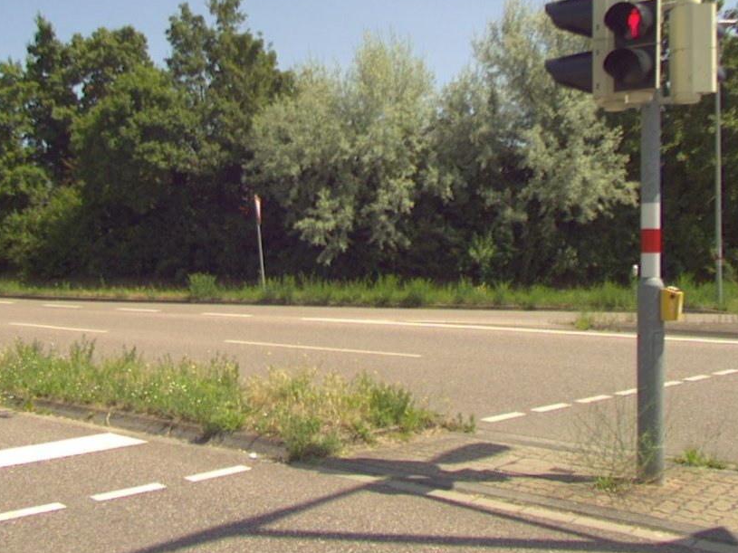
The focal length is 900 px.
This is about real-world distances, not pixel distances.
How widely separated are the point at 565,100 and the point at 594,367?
16980mm

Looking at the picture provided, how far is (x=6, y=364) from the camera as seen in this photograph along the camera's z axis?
31.5ft

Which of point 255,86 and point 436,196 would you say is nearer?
point 436,196

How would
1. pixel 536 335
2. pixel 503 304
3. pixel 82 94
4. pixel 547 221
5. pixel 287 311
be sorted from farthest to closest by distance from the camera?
pixel 82 94, pixel 547 221, pixel 503 304, pixel 287 311, pixel 536 335

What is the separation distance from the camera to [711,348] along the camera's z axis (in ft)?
44.0

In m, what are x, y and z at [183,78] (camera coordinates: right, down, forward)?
(-6.84, -7.09, 32.50)

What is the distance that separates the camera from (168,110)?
2897 centimetres

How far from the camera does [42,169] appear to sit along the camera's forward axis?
34218 mm

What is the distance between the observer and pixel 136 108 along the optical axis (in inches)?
1138

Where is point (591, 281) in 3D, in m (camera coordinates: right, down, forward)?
(6.37, 0.11, 27.24)

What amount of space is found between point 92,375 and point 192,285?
21.7m

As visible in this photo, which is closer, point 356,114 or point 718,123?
point 718,123

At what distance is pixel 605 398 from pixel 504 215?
1791 cm

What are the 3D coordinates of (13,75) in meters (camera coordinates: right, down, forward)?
(-14.25, -7.85, 34.56)

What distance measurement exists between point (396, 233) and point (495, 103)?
520 cm

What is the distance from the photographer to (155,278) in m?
31.0

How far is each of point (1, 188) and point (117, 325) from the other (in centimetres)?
1839

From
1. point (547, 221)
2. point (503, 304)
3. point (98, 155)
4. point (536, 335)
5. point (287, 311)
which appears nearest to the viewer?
point (536, 335)

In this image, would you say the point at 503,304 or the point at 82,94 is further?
the point at 82,94

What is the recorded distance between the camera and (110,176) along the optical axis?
28832 mm

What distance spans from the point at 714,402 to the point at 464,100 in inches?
808

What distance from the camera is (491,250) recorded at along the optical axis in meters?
25.9

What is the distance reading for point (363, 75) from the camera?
2786 centimetres
